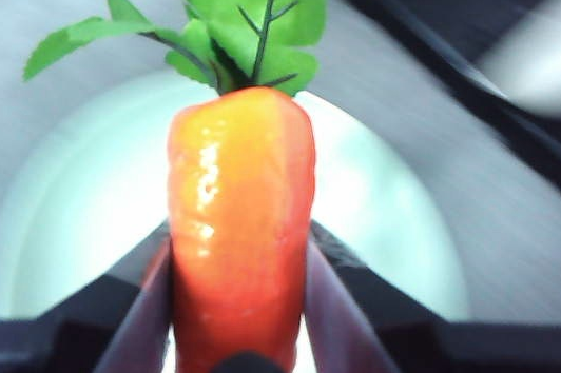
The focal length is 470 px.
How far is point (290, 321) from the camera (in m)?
0.117
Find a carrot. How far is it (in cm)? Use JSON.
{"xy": [242, 150], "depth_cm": 10.9}
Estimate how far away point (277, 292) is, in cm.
11.3
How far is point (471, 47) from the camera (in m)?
0.278
